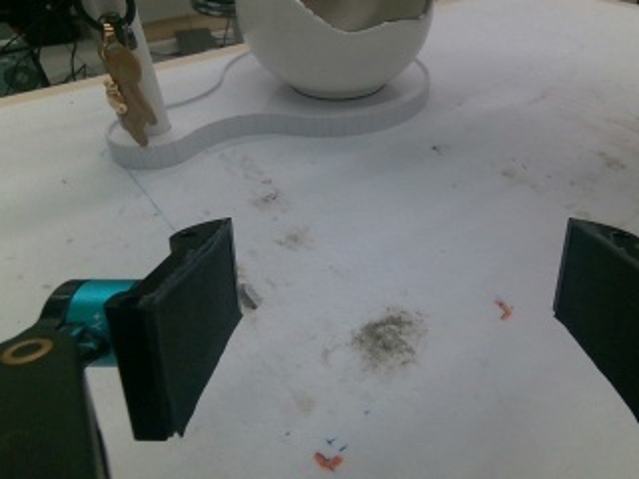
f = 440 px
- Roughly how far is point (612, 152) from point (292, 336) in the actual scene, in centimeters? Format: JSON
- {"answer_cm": 25.6}
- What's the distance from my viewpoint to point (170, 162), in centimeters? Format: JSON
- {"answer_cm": 28.3}
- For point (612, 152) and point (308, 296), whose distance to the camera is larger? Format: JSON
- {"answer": "point (612, 152)"}
